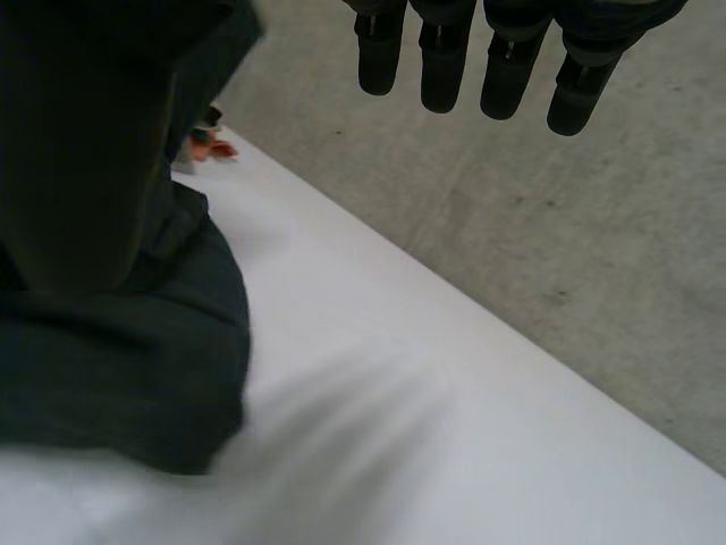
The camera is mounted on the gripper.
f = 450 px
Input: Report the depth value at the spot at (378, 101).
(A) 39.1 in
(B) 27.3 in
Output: B
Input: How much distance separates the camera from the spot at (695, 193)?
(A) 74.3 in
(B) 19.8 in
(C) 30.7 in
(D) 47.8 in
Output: B
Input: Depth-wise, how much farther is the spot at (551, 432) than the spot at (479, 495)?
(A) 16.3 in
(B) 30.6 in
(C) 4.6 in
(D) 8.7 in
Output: C
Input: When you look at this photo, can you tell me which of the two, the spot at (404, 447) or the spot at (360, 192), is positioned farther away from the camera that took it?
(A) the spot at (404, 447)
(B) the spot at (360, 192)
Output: B
